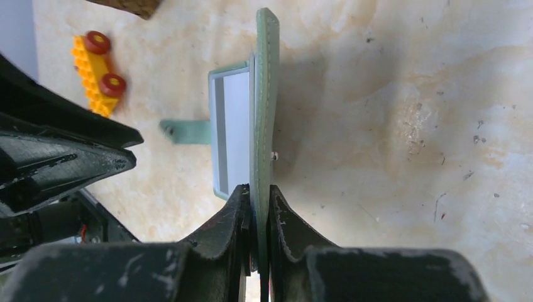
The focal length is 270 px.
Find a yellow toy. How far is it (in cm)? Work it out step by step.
Position in the image: (104, 84)
Edge pixels: (86, 33), (112, 110)
Apparent size = √((112 − 86)² + (110 − 33)²) = 81 px
Actual size ≈ 9.8 cm
Depth = focal length × actual size ÷ apparent size = 270 × 9.8 ÷ 81 = 32.7 cm
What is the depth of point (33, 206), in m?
0.188
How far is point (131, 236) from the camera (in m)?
0.373
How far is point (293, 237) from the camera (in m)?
0.079
